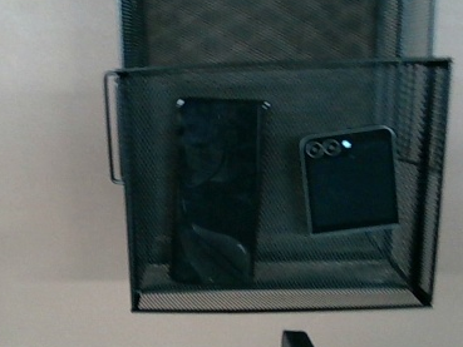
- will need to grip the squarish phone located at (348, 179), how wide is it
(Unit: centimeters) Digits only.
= 6.9
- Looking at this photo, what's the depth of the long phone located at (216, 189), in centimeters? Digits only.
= 39.1
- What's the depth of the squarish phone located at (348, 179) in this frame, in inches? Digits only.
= 15.0
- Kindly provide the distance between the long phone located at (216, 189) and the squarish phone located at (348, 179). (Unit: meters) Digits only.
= 0.103
